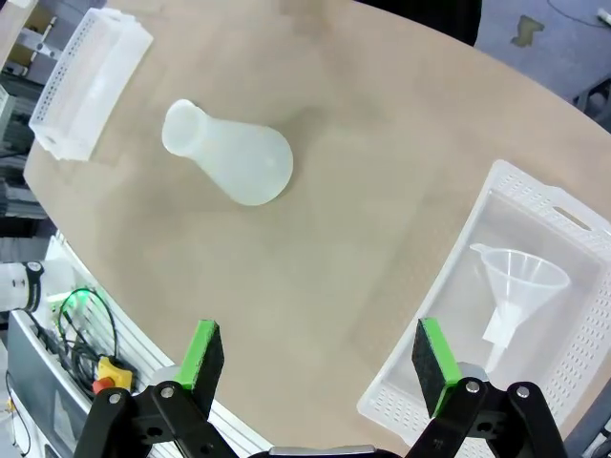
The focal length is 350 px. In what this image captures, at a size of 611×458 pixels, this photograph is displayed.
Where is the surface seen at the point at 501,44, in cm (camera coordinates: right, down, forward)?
(79.5, -78.8, 111.5)

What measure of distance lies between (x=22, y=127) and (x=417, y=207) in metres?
2.42

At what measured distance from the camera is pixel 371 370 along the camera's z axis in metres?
0.39

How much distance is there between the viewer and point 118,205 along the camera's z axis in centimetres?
52.7

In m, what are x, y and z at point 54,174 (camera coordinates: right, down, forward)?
(-0.553, -0.134, 0.605)

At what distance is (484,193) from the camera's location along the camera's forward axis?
29.6cm

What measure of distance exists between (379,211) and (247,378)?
0.916 ft

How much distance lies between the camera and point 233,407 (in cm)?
44.3

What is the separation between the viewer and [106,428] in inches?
3.12

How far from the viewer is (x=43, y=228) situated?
184.2cm

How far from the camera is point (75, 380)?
2.313 ft

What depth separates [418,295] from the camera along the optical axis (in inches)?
14.91

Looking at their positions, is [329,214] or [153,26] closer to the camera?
[329,214]

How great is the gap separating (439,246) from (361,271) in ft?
0.31

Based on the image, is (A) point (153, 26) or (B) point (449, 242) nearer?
(B) point (449, 242)

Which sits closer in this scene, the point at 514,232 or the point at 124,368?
the point at 514,232

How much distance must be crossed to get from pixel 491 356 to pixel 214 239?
38.4 centimetres
